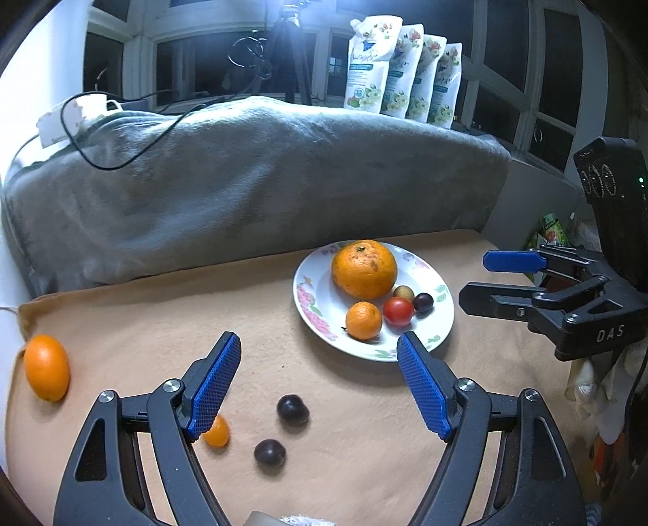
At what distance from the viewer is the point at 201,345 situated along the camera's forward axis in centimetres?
21.9

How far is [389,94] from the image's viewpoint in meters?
0.394

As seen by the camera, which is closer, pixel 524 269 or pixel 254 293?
pixel 524 269

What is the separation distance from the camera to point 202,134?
0.198 m

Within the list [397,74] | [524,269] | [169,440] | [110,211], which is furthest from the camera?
[397,74]

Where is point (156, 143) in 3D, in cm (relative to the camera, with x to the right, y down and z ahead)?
(-15.9, -12.2, 18.1)

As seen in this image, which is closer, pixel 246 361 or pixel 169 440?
pixel 169 440

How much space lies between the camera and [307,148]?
0.759 ft

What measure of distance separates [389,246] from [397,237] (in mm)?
54

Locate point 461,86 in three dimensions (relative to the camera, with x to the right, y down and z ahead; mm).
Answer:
(777, -994, 917)

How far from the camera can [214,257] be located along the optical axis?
0.268 metres

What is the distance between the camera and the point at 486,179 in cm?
34.9

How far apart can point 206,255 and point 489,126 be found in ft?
5.558

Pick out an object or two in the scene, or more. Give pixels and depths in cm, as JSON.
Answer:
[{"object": "small orange", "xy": [217, 432], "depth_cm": 14.7}, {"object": "tan mat", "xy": [162, 324], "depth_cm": 22.7}]

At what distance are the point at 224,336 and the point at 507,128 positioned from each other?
6.444 ft

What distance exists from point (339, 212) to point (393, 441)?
9.98 inches

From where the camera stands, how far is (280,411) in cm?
16.7

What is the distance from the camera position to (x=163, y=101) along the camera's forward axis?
0.662 m
